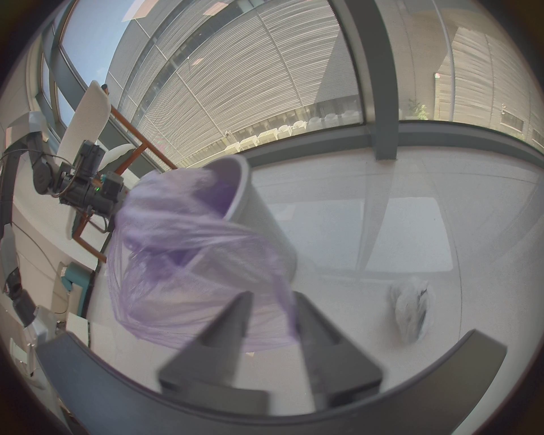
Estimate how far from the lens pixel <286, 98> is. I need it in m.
About 0.425 meters
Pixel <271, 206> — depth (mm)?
About 448 millimeters
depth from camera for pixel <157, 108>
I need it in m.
About 0.550 meters
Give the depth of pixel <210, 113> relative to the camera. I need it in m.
About 0.549 meters
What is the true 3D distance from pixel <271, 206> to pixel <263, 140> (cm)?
About 34.7 centimeters
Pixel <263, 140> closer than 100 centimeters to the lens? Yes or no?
Yes
